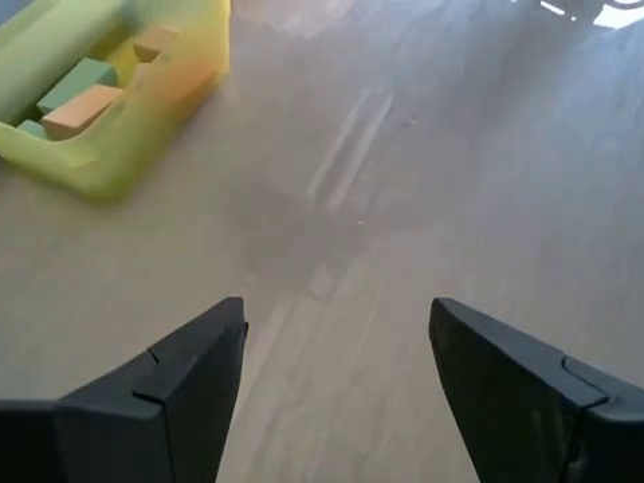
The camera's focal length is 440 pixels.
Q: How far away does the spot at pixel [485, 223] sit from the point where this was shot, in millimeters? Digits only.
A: 287
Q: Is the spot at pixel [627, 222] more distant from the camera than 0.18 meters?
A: yes
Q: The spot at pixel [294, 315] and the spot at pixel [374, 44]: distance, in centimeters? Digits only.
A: 26.1
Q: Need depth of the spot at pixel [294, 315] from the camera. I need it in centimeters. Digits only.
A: 25.0
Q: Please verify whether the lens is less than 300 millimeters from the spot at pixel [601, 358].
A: yes
